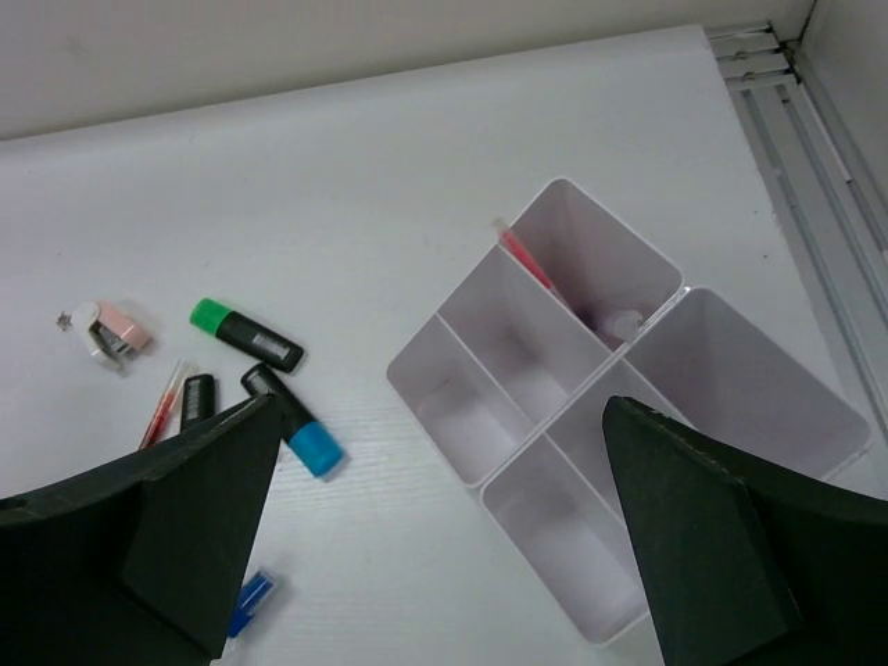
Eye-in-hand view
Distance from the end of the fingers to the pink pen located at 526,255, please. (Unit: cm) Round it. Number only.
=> 18
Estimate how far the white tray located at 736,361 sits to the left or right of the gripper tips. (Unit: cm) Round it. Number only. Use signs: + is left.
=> -15
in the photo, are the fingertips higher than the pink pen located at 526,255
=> no
